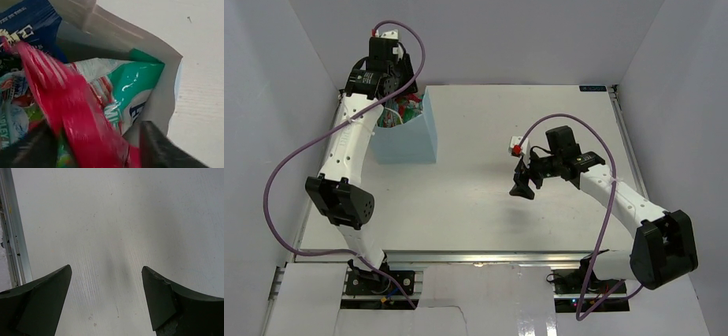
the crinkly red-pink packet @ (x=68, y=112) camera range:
14.5 cm
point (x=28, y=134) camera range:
12.0 cm
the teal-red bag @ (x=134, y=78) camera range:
23.0 cm
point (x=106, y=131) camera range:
15.7 cm
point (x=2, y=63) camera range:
17.3 cm
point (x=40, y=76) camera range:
14.3 cm
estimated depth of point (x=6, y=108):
19.4 cm
